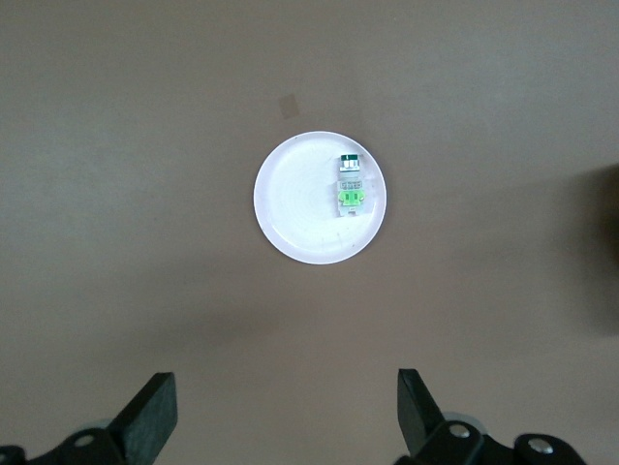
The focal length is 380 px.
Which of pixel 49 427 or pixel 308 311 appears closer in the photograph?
pixel 308 311

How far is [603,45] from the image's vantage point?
501 mm

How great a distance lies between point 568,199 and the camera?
0.529m

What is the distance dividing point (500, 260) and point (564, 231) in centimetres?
9.9

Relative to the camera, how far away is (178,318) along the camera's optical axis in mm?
572

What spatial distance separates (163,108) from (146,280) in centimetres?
25.3

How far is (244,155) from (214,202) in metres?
0.081

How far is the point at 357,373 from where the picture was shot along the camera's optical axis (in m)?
0.573

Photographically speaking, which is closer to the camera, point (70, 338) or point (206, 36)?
point (206, 36)

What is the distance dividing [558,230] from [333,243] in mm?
326

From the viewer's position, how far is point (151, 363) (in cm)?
58.3

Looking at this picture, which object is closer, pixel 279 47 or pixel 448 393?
pixel 279 47

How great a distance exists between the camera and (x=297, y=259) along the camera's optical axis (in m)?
0.543

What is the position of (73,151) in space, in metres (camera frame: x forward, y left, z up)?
(0.545, 0.343, 0.117)

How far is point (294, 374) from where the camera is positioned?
0.577 meters

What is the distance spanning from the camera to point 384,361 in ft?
1.868

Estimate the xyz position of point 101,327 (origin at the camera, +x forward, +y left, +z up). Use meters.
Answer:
(0.579, 0.323, -0.148)

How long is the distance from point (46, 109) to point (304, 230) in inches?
16.08

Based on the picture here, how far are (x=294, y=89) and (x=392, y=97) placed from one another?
0.136 meters

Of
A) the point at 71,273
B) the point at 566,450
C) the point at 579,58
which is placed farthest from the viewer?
the point at 71,273

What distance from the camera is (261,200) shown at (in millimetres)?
537

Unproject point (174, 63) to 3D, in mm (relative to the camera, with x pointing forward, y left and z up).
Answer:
(524, 187, 235)

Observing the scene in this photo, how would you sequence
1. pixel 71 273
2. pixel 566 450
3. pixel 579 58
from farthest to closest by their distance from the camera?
pixel 71 273, pixel 579 58, pixel 566 450
